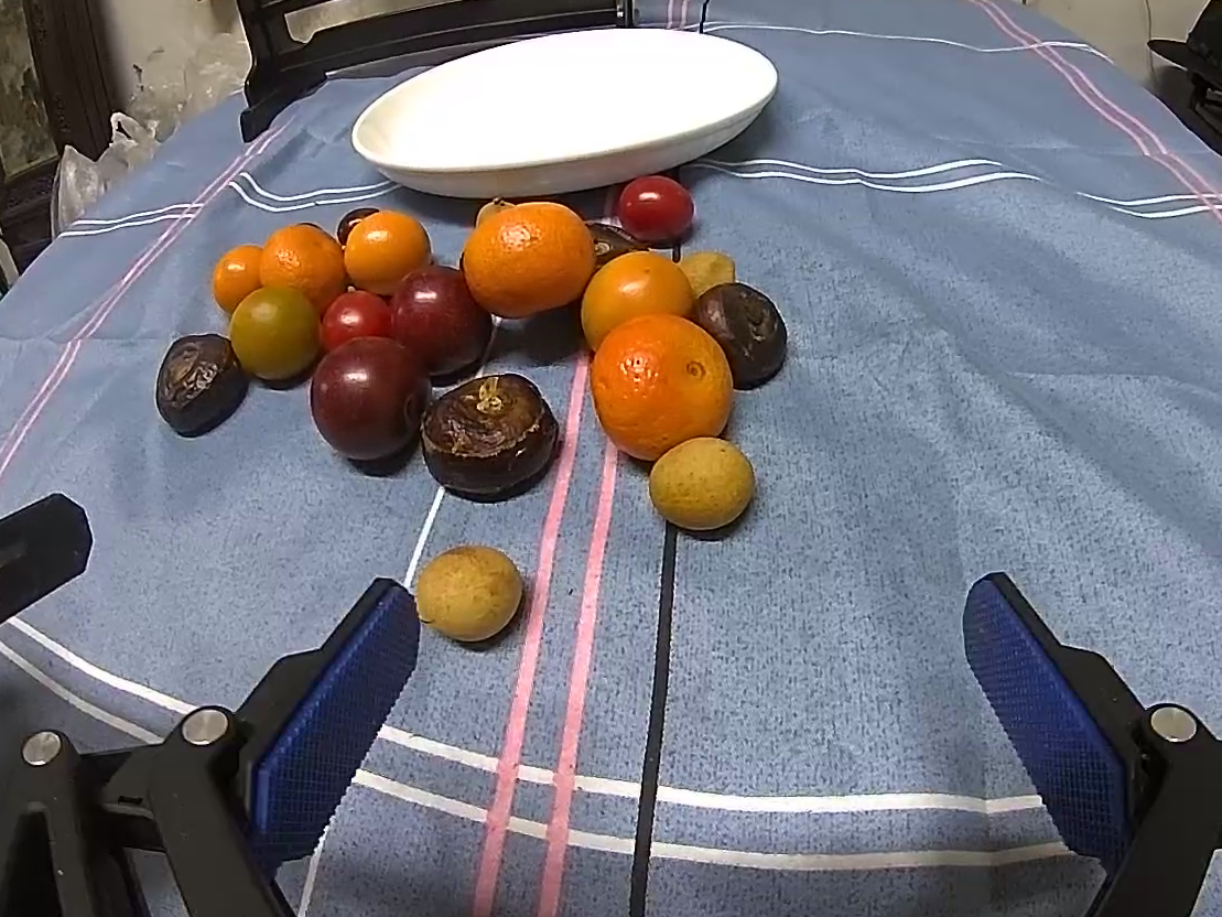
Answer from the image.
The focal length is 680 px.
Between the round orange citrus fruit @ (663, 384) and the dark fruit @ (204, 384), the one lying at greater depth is the dark fruit.
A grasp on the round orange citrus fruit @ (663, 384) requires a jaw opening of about 4cm.
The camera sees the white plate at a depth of 41cm.
